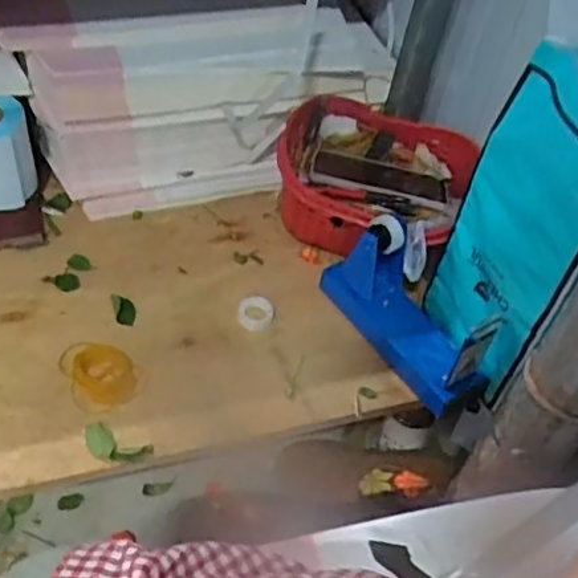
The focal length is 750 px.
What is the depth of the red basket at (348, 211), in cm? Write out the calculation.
Edges: (276, 157), (479, 157)
Real size ≈ 23.7 cm
Size in the image = 479 - 276 = 203 px
Distance from the camera = focal length × real size / size in the image = 750 × 23.7 / 203 = 87.6 cm
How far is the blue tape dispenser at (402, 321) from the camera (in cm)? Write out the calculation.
Edges: (353, 247), (485, 385)
Real size ≈ 19.6 cm
Size in the image = √((485 - 353)² + (385 - 247)²) = 191 px
Distance from the camera = focal length × real size / size in the image = 750 × 19.6 / 191 = 77.0 cm
